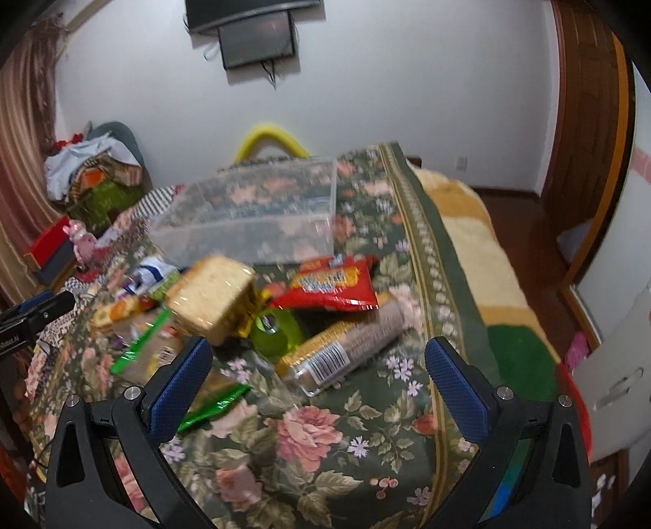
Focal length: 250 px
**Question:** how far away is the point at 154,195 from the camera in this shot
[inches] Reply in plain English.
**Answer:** Close to 33.9 in.

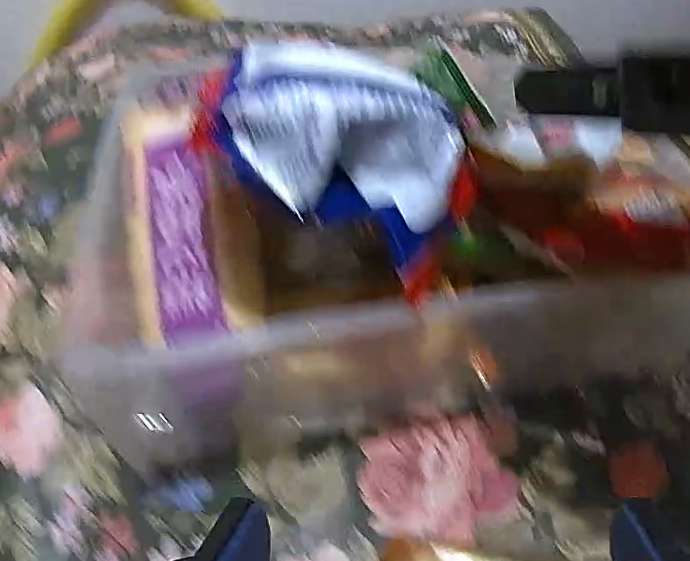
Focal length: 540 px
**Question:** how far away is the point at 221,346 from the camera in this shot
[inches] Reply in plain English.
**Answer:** Close to 5.2 in.

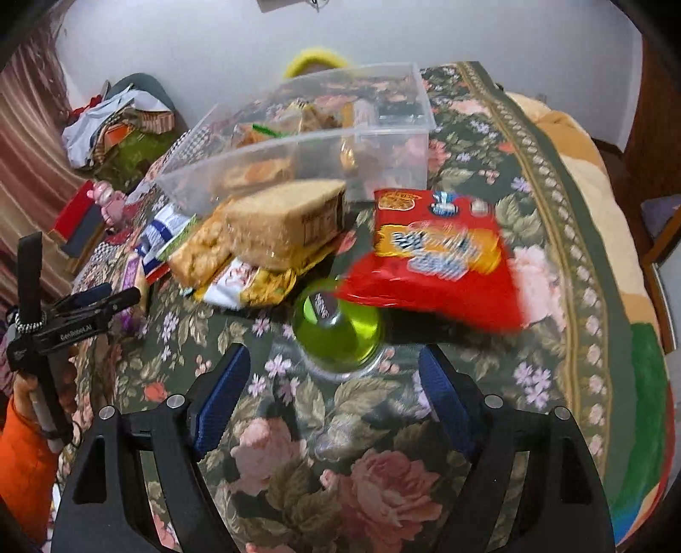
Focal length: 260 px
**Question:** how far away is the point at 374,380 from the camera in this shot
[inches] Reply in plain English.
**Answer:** Close to 5.1 in.

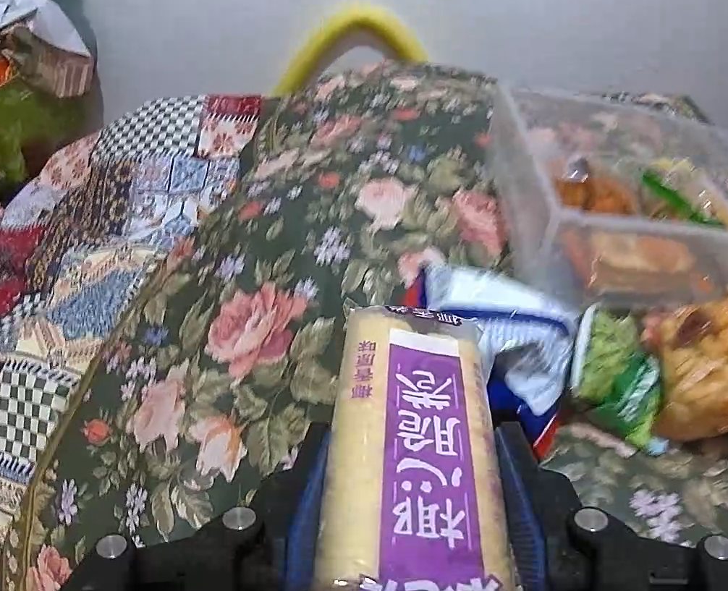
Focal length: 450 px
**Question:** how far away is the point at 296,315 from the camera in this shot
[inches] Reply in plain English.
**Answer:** Close to 9.6 in.

